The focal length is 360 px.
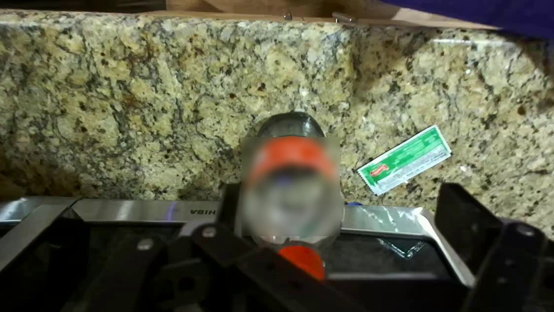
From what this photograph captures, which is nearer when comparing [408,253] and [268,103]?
[408,253]

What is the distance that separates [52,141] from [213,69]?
202mm

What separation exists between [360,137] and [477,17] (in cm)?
15.2

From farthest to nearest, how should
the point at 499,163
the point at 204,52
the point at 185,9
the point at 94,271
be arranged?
the point at 185,9
the point at 499,163
the point at 204,52
the point at 94,271

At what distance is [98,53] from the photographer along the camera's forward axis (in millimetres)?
363

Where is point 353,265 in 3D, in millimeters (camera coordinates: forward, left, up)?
(319, -67, -97)

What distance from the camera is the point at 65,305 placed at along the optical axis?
292 millimetres

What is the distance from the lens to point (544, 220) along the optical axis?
1.417ft

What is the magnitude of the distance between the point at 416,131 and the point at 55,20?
38.3 centimetres

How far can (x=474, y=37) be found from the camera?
0.352 metres

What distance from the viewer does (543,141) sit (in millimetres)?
392

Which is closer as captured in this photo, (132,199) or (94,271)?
(94,271)

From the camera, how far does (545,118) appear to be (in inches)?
15.01

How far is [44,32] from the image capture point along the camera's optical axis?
13.99 inches

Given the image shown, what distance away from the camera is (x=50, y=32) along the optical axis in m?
0.355

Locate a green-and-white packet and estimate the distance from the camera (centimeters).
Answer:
(405, 159), 40.0 centimeters

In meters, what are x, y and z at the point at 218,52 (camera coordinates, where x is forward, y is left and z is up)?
(0.361, 0.058, 0.102)
